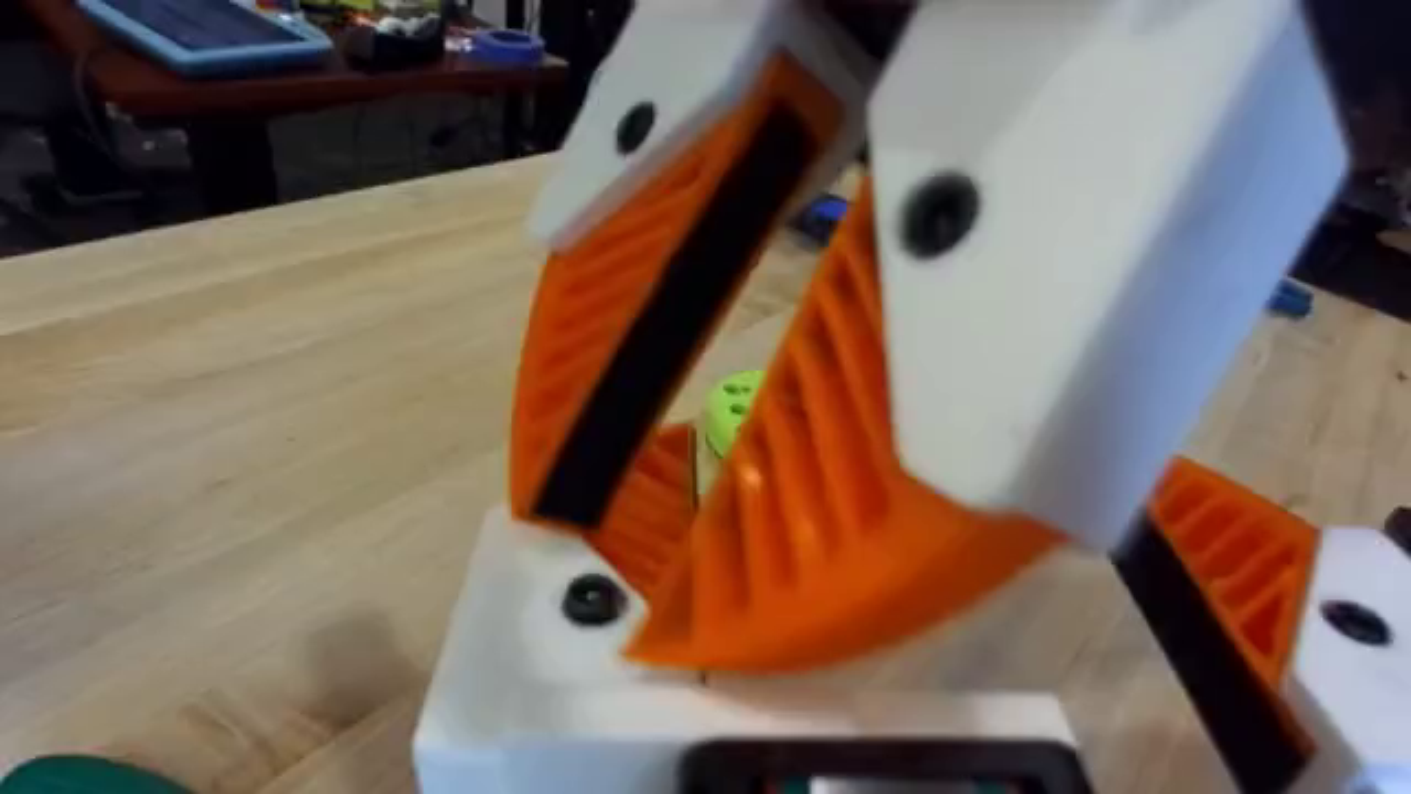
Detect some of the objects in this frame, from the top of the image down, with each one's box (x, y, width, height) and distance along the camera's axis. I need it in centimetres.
- blue tablet: [77, 0, 256, 77], 94.7 cm
- blue tape roll: [470, 29, 75, 35], 129.6 cm

